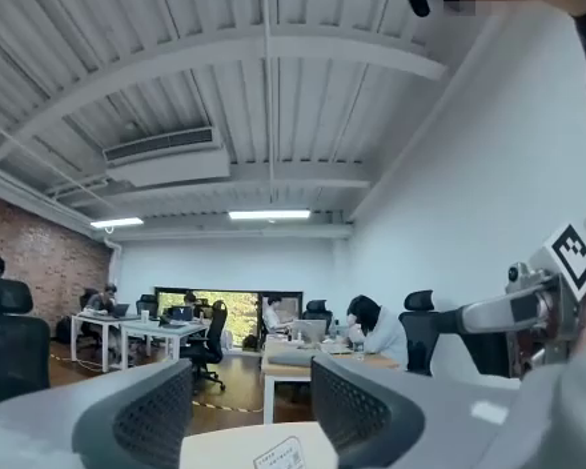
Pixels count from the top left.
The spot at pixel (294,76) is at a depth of 159 cm.
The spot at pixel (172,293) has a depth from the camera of 378 cm.
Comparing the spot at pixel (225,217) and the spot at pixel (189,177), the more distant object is the spot at pixel (225,217).
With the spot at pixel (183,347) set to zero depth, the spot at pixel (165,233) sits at 134 cm.
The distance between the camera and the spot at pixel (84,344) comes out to 200 cm.
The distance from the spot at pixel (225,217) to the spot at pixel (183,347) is 253 cm.
